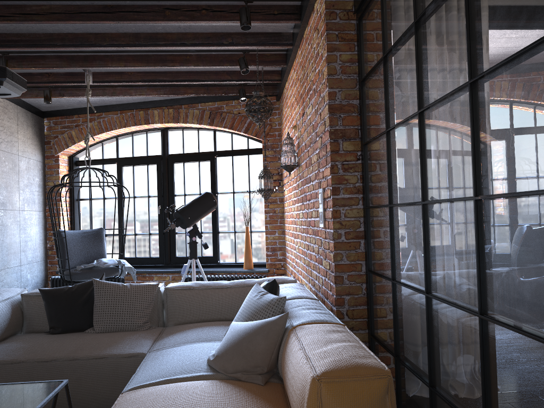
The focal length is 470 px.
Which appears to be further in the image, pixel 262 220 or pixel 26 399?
pixel 262 220

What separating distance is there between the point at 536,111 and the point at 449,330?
89 cm

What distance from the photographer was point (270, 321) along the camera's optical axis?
2.32 metres

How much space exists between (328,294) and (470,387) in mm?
1469

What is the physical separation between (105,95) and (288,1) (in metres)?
2.86

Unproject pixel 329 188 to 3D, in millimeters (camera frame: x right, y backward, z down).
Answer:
(352, -2902, -115)

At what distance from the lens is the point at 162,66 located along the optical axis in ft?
14.6

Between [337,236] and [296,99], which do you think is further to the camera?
[296,99]

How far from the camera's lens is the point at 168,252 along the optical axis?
6370 millimetres

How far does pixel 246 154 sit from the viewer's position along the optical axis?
6.17 meters

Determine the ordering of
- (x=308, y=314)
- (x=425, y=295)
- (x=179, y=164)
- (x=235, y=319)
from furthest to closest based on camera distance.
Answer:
(x=179, y=164) → (x=235, y=319) → (x=308, y=314) → (x=425, y=295)

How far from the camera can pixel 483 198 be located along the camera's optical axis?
57.2 inches

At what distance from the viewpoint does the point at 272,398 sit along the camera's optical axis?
6.60 ft

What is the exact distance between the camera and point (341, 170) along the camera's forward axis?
283 cm

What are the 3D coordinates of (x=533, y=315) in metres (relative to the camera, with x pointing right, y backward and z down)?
(0.69, -1.25, 0.29)

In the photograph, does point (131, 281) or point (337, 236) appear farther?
point (131, 281)

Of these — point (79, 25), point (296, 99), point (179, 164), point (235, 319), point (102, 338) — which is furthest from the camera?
point (179, 164)

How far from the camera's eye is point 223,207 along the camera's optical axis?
44.3m

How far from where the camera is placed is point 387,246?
8.00 ft

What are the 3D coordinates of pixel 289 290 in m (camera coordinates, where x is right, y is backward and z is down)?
(0.12, -3.22, 0.57)

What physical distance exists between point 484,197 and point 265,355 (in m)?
1.28

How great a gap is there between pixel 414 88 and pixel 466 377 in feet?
3.81

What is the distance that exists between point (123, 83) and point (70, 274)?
202 centimetres
